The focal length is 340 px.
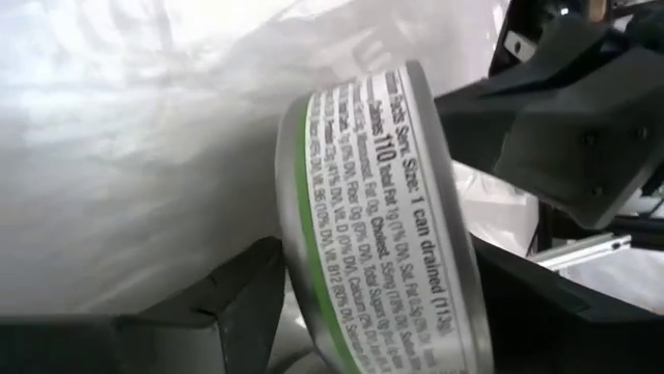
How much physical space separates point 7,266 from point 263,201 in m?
0.06

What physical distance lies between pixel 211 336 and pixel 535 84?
0.14 m

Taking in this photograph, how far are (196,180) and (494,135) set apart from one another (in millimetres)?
106

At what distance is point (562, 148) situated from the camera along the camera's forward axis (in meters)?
0.12

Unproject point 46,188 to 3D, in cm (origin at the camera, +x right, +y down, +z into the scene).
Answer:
(-5.6, 0.0, 6.4)

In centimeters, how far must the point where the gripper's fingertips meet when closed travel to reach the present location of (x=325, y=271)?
3.7

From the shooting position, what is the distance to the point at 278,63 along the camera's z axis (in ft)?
0.34

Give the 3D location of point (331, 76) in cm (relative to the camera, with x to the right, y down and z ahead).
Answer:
(-0.1, -4.1, 12.1)

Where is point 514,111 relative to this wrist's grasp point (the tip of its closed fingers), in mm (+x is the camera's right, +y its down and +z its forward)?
(55, -48, 12)

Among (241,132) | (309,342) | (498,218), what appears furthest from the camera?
(498,218)

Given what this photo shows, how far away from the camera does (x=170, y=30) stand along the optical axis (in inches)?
3.08

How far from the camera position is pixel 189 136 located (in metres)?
0.08

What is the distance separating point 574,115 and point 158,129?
13.1 cm

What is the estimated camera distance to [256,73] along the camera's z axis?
0.318 feet

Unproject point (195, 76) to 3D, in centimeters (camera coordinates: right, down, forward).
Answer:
(-3.5, -2.8, 8.4)

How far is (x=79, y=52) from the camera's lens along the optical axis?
66mm

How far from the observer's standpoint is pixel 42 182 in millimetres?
63

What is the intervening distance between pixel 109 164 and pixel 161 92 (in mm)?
20

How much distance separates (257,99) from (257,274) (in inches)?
1.98

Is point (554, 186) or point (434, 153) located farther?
point (554, 186)

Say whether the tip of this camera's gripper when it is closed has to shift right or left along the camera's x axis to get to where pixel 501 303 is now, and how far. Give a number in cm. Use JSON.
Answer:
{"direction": "right", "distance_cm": 2.8}

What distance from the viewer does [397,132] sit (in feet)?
0.24

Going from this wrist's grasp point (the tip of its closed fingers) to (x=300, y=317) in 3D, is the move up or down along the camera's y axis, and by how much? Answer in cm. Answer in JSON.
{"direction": "down", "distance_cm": 2.6}

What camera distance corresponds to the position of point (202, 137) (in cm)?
8.7

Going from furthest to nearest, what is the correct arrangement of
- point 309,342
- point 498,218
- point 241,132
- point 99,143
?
point 498,218
point 309,342
point 241,132
point 99,143

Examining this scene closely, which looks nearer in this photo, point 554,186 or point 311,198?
point 311,198
